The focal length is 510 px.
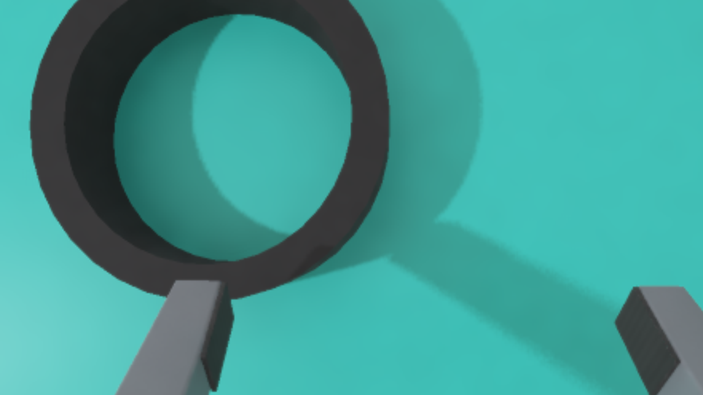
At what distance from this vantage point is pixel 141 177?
157mm

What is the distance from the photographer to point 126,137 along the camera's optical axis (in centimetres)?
15.8

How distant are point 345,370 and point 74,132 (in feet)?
0.330

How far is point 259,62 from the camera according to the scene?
15.7cm

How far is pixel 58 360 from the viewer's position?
15.4cm

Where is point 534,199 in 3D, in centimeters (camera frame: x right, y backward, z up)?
(5.3, -14.7, -0.1)

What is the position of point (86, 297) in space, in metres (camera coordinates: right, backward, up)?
(-0.081, -0.155, -0.031)

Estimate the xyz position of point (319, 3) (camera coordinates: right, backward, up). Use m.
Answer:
(-0.008, -0.132, 0.049)

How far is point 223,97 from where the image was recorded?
157 mm

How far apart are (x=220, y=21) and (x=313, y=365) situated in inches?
4.28

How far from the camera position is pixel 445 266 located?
14.7cm

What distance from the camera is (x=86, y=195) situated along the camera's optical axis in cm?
13.4

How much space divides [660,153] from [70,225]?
0.537 ft

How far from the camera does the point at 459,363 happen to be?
0.144 m

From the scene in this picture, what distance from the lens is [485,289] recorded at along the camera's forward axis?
0.146 m
